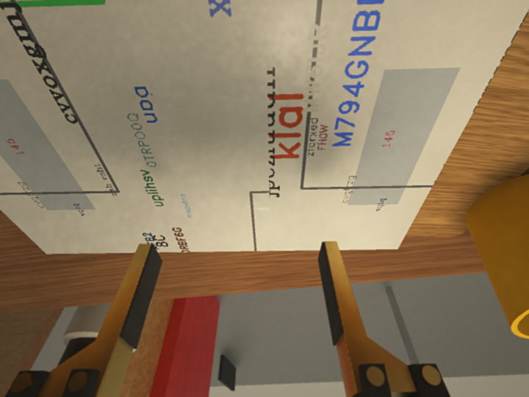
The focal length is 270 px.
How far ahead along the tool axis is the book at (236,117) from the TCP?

4.4 centimetres

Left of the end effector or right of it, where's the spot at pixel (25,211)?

Left

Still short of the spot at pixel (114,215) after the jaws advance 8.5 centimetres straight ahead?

No

